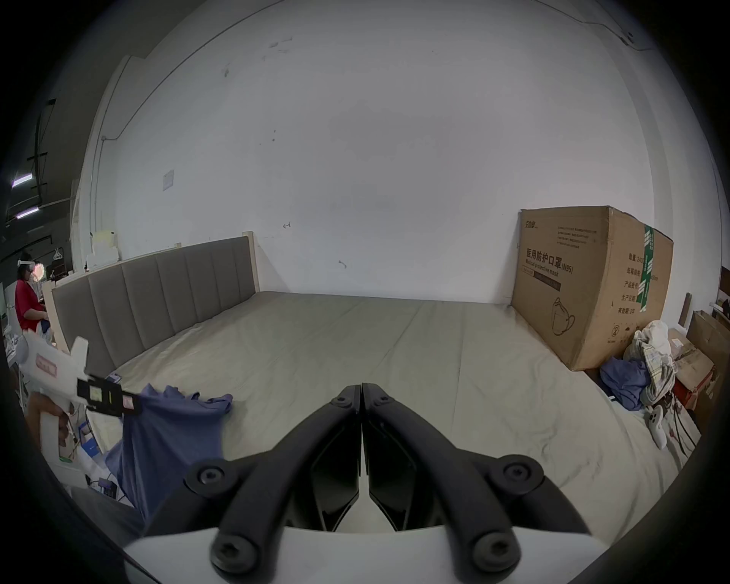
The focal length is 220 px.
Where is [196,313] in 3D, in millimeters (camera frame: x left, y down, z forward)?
(798, 96, 817)

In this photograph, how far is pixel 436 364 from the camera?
566 mm

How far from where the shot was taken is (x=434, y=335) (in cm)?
71.8

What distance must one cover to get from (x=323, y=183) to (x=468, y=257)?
2.767 feet

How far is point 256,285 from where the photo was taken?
1.283m

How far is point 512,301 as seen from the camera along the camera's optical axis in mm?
983

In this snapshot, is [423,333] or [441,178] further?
[441,178]

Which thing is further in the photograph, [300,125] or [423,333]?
[300,125]

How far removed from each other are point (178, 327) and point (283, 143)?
1.121 m

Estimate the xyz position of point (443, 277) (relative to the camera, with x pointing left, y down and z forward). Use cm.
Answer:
(-39.7, -7.9, 105.6)

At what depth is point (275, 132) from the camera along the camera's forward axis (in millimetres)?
992

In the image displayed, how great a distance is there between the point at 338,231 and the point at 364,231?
0.140m

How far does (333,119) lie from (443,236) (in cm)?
86.2

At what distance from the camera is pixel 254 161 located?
1.071 metres

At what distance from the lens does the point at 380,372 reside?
0.542 m

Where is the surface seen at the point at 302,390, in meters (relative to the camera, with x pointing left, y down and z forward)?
(0.152, 0.236, 0.473)

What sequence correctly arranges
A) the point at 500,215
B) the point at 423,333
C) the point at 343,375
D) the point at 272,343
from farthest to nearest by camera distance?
1. the point at 500,215
2. the point at 423,333
3. the point at 272,343
4. the point at 343,375

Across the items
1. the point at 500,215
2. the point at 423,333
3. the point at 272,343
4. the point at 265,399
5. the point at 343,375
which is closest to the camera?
the point at 265,399

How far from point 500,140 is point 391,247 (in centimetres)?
82.3

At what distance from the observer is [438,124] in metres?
0.817

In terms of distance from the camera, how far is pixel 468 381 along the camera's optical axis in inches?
19.10

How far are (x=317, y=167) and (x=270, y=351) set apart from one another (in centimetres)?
94.4

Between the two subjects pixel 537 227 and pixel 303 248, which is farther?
pixel 303 248
